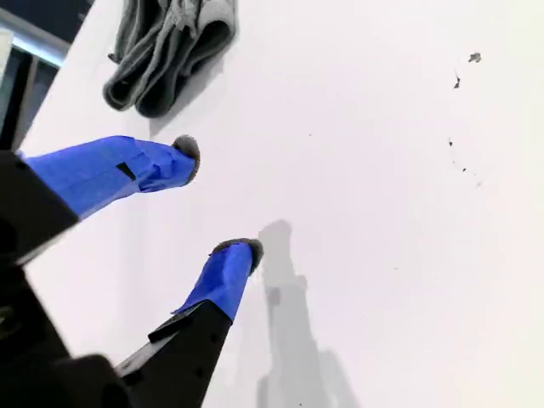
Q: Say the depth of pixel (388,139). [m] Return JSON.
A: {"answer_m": 0.137}
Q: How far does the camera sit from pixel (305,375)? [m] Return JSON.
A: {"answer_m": 0.133}
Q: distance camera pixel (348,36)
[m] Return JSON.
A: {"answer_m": 0.168}
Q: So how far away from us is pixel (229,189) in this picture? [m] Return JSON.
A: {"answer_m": 0.198}
